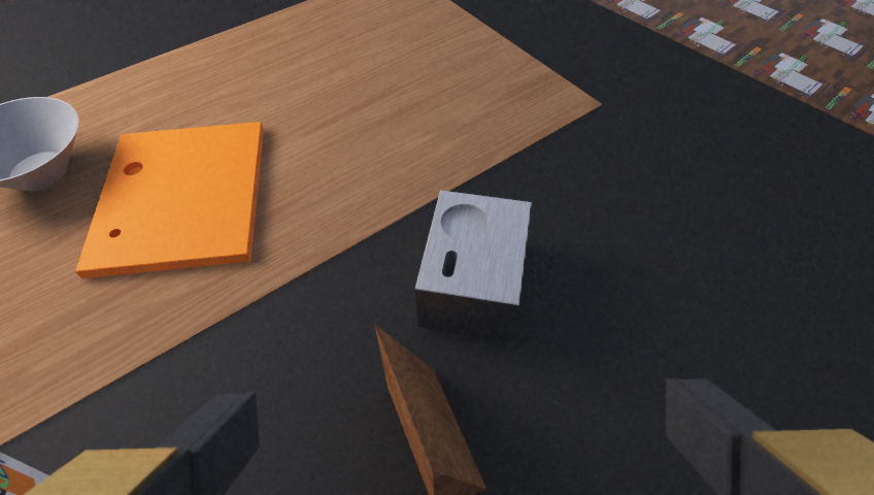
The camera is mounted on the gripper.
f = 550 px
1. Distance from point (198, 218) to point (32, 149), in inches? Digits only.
6.9
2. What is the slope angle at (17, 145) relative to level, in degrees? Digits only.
54
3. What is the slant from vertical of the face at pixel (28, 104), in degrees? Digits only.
36
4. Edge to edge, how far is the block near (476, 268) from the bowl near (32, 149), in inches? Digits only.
11.1
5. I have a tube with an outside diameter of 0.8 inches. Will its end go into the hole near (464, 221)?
yes
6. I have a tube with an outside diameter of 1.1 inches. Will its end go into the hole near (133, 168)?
no
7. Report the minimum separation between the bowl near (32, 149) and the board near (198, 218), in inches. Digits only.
1.1
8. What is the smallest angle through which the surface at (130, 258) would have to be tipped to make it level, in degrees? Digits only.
0
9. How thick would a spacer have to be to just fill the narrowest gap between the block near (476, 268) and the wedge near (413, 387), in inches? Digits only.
1.1
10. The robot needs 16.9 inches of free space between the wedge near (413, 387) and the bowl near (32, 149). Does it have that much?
no
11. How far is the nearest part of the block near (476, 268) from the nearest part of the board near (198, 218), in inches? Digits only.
5.0
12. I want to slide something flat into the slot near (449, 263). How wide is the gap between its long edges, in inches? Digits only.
0.3
